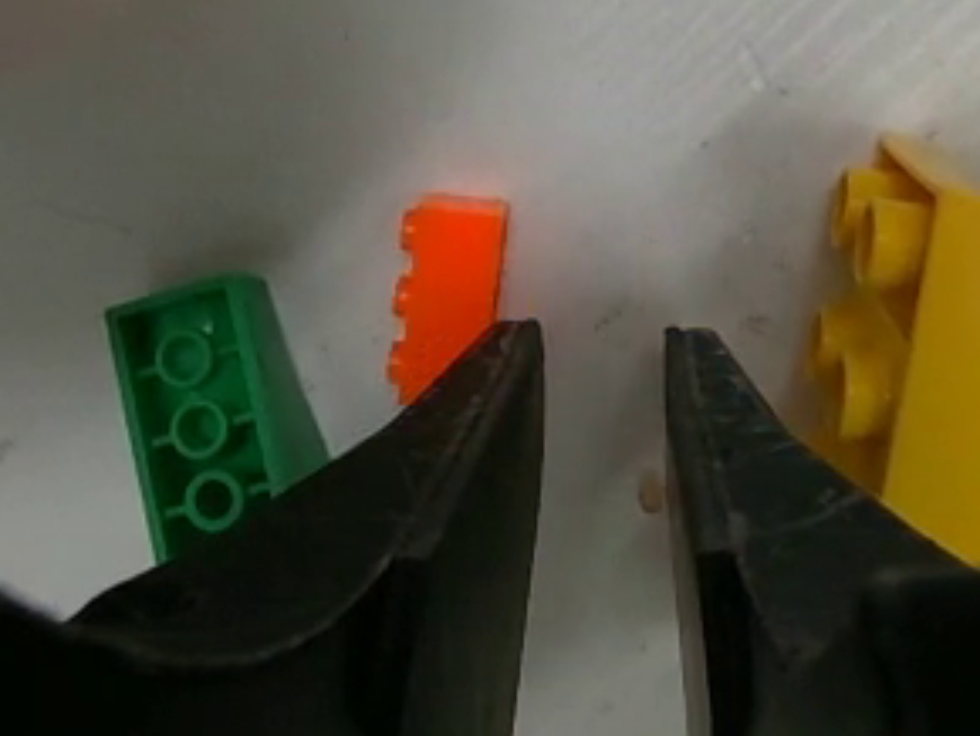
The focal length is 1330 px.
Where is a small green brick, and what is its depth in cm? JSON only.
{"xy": [217, 416], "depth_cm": 14.4}
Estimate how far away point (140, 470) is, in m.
0.144
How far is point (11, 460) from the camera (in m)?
0.159
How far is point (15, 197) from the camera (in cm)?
15.2
